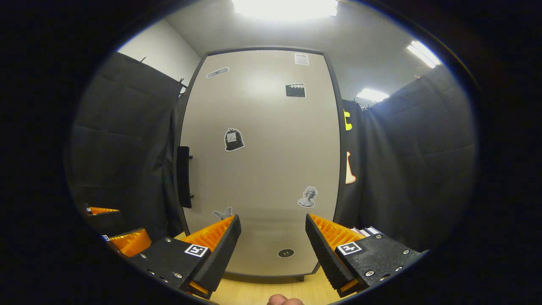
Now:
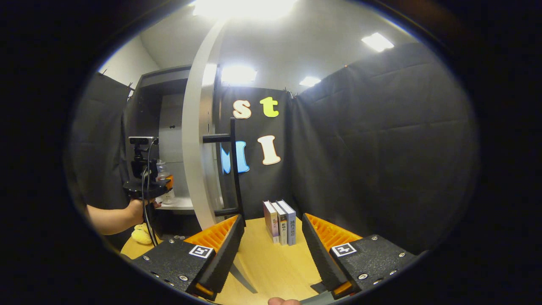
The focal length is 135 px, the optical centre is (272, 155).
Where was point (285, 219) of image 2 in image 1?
hidden
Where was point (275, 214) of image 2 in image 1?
hidden
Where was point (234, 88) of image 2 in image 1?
hidden
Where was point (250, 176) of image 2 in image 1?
hidden
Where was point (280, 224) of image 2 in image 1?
hidden
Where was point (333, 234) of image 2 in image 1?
on the gripper
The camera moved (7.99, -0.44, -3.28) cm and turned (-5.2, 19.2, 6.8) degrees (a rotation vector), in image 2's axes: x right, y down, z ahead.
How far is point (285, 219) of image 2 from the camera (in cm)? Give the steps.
Same point in image 1: hidden, so can't triangulate
Depth ≈ 50.7 cm
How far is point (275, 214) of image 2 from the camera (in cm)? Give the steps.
Same point in image 1: hidden, so can't triangulate
Depth ≈ 52.4 cm
